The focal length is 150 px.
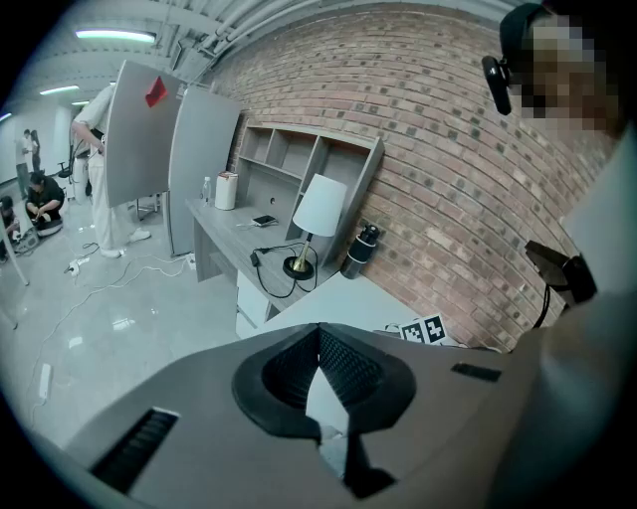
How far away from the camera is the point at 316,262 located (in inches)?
28.65

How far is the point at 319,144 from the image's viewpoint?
23.31 inches

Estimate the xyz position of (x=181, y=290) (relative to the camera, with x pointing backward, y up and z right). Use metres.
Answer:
(-0.970, -0.332, -1.100)

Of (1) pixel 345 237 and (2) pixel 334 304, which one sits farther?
(1) pixel 345 237

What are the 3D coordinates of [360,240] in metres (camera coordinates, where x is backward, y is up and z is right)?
(-0.592, 0.042, 0.181)

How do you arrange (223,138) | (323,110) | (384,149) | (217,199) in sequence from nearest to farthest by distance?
(384,149) < (323,110) < (217,199) < (223,138)

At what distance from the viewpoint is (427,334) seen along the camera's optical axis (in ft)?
0.827

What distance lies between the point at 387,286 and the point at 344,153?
0.678m

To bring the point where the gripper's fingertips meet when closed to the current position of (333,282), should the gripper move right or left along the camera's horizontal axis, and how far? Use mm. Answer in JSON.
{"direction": "right", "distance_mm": 66}

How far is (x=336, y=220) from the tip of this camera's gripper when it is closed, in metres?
0.424

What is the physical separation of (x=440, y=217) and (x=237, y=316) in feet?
3.589

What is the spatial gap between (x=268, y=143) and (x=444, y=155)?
100.7 centimetres

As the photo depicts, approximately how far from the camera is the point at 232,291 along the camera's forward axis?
1169mm

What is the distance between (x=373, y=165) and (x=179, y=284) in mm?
1599

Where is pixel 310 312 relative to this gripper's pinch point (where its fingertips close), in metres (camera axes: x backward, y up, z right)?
(-0.334, -0.139, -0.026)

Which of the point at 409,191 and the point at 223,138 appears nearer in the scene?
the point at 409,191

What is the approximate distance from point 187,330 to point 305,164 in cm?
130.7

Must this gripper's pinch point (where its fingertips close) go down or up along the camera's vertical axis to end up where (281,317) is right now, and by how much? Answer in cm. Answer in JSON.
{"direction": "down", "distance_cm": 13.4}

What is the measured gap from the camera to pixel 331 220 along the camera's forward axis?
0.481 meters

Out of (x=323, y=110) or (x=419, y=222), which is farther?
(x=323, y=110)

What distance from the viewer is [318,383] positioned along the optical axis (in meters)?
0.275

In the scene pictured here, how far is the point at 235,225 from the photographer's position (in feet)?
2.466

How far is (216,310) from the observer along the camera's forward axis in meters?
0.974

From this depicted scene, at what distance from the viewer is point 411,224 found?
57.1 centimetres

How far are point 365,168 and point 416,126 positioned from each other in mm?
327

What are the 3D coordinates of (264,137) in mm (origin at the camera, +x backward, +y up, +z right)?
(-875, 790, -360)

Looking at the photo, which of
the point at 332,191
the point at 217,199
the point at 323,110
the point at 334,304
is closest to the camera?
the point at 332,191
